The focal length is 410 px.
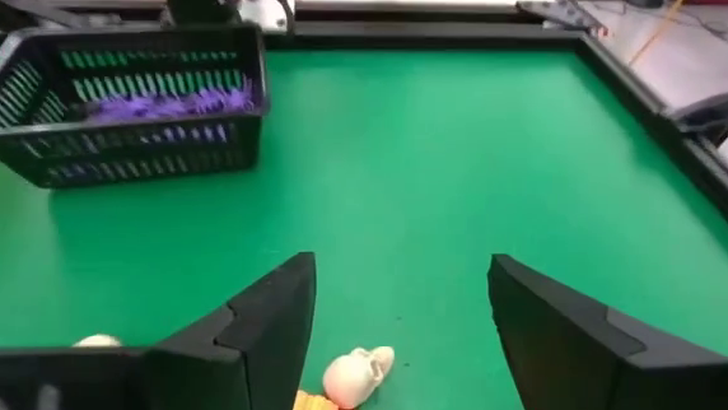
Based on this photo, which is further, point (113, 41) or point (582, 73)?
point (582, 73)

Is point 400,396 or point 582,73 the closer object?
point 400,396

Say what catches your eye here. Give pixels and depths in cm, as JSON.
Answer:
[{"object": "cream figurine", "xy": [357, 373], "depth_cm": 17.1}]

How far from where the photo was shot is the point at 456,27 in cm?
40.1

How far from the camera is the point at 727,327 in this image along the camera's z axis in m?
0.217

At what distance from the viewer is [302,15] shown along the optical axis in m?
0.401

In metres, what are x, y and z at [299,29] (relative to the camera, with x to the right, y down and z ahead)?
(-0.059, -0.160, 0.374)

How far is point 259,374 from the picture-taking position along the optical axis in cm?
6.5

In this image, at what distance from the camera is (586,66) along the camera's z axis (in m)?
0.394

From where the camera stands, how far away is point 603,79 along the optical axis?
373mm

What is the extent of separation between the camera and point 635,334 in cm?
6.4

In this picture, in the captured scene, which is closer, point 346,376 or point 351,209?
point 346,376

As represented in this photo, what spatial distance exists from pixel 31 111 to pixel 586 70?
44.7 cm

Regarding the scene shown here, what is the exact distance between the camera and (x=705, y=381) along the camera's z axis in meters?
0.046

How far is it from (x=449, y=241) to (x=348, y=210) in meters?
0.064

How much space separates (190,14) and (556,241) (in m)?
0.340

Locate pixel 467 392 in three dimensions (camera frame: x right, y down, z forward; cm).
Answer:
(4.7, 8.5, 18.7)

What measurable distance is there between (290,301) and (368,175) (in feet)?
0.662
